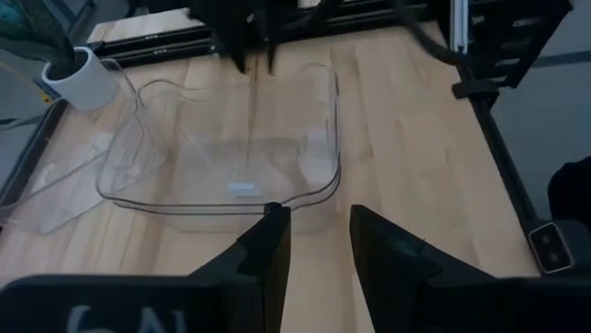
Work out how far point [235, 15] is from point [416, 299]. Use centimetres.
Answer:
It's about 26.5 cm.
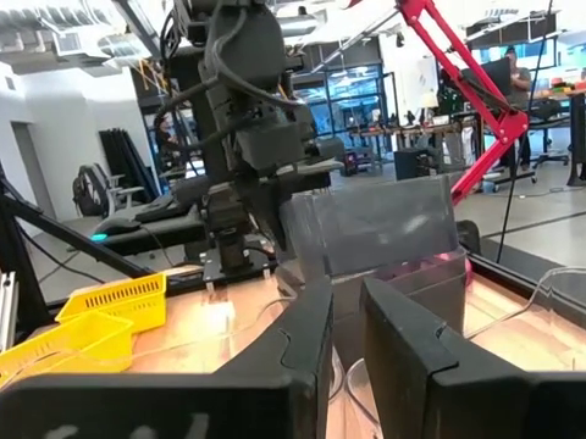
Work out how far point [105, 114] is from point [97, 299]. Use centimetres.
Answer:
It's about 483.6 cm.
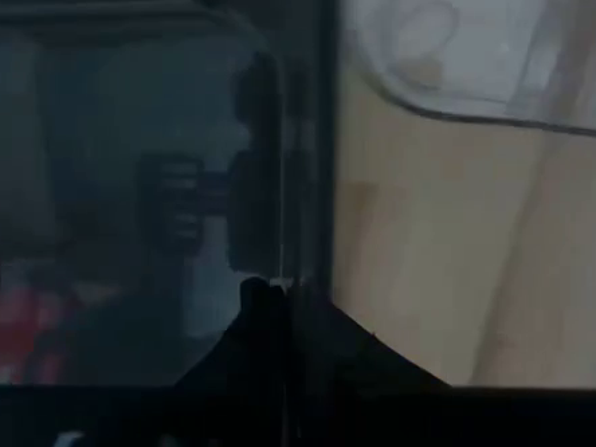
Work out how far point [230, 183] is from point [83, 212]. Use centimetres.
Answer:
It's about 6.4 cm.
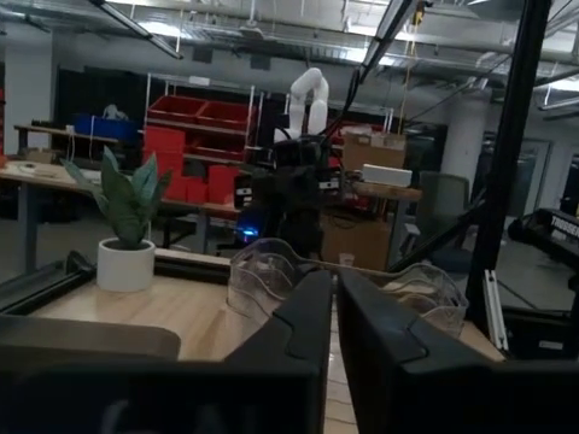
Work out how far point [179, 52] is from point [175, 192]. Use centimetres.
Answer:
It's about 320.7 cm.
